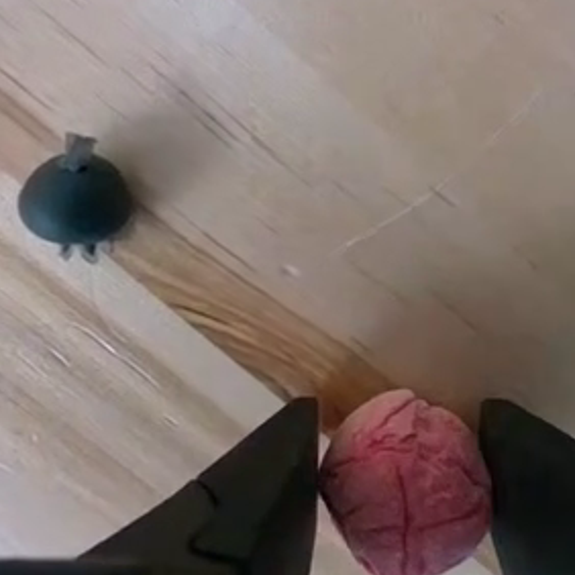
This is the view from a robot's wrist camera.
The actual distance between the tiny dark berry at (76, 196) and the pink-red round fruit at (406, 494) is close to 63 millimetres.
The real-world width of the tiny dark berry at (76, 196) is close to 15 millimetres.
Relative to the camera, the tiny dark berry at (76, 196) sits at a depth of 95 millimetres.
